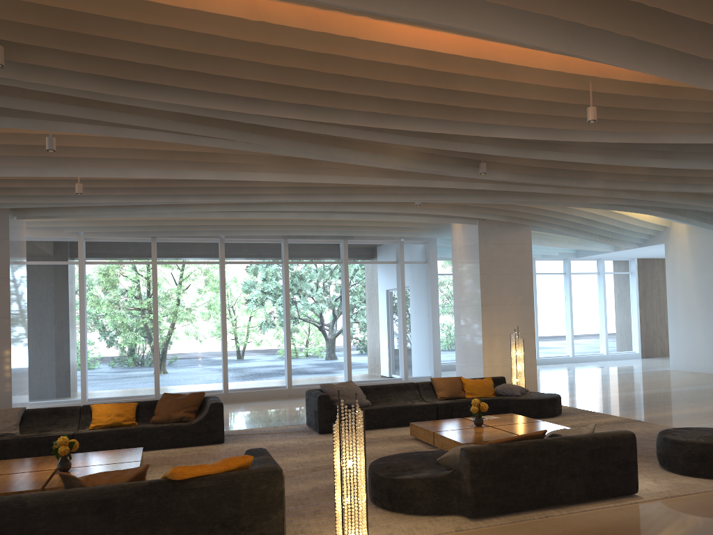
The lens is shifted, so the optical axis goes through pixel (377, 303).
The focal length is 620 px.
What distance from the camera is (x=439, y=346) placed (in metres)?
14.8

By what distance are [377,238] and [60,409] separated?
311 inches

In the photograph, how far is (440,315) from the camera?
1932 centimetres

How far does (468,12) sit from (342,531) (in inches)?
137

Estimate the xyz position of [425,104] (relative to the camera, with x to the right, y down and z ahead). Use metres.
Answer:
(0.45, -1.92, 5.95)

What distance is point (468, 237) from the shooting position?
508 inches

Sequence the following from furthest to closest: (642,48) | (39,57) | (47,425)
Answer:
1. (47,425)
2. (642,48)
3. (39,57)

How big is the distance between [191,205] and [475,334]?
6141 mm

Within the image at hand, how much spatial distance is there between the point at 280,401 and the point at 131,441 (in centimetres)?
504

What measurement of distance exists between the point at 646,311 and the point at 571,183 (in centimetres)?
1452

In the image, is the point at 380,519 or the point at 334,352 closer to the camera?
the point at 380,519

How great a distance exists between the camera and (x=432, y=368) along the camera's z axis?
14.8 meters

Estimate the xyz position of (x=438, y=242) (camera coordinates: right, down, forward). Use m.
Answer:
(1.55, -1.55, 15.83)

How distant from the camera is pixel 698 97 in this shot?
6.45 metres

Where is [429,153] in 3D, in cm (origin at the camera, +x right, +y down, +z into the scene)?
(64, -185, 762)

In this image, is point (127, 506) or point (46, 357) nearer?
point (127, 506)

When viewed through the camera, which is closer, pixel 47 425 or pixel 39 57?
pixel 39 57

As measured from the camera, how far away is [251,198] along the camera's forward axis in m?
9.28

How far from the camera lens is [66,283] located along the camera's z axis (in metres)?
12.4

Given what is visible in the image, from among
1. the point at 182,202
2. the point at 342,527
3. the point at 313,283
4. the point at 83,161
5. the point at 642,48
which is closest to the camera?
the point at 342,527

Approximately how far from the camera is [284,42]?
487cm

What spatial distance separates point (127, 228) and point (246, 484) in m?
9.38

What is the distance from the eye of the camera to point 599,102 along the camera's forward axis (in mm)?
6264
